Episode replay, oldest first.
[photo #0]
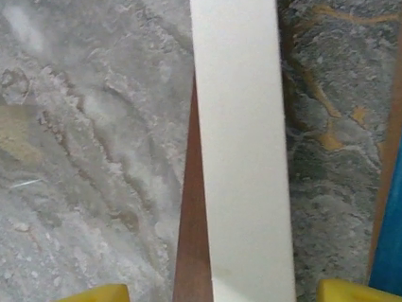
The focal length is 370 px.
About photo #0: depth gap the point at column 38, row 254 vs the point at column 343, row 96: 7 cm
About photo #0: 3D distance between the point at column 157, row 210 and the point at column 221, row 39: 7 cm
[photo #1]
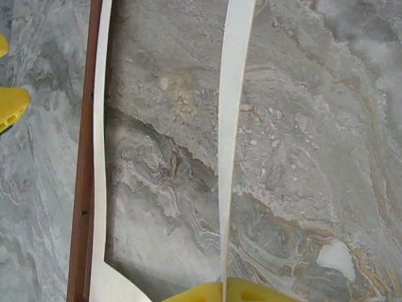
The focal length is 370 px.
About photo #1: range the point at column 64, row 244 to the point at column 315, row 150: 31 cm
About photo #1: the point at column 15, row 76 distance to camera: 52 cm
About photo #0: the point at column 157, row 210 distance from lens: 13 cm
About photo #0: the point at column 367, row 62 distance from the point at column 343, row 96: 1 cm
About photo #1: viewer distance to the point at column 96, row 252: 35 cm
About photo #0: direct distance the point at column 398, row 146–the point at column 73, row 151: 12 cm
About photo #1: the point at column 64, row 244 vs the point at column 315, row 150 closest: the point at column 315, row 150
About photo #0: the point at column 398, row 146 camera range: 9 cm
